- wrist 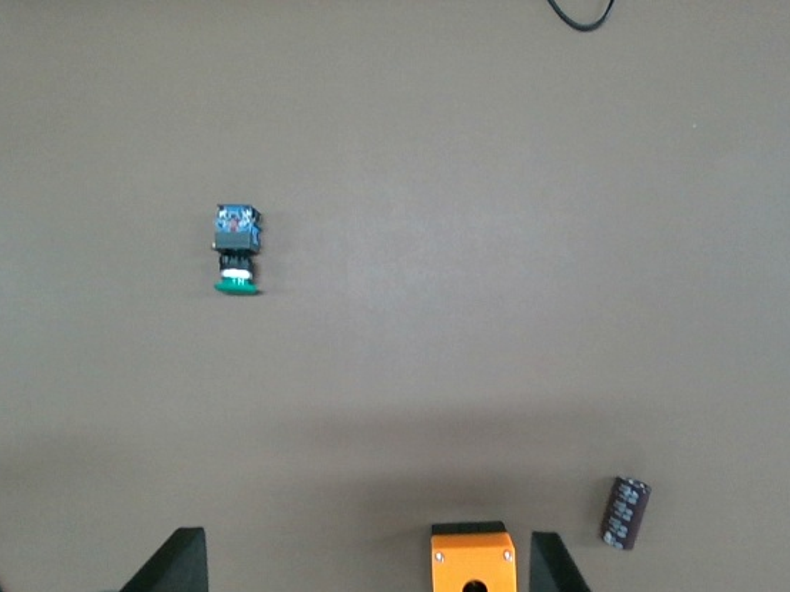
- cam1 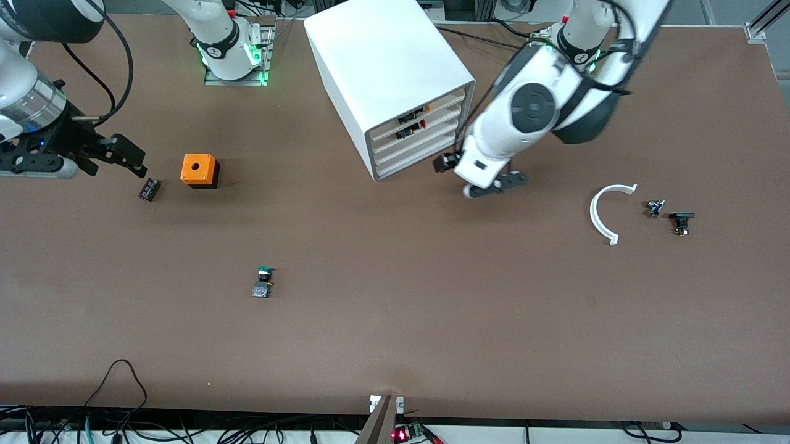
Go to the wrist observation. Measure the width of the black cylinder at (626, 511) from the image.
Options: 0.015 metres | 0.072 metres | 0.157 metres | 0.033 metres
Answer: 0.033 metres
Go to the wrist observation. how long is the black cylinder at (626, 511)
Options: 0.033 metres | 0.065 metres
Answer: 0.065 metres
